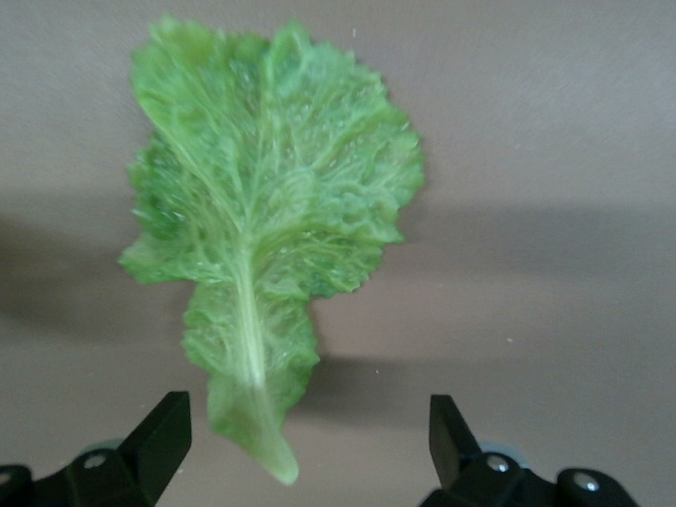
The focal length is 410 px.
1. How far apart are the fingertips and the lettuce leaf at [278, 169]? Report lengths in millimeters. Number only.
93
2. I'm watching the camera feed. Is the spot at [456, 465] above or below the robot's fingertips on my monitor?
below
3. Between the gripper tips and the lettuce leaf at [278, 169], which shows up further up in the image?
the lettuce leaf at [278, 169]
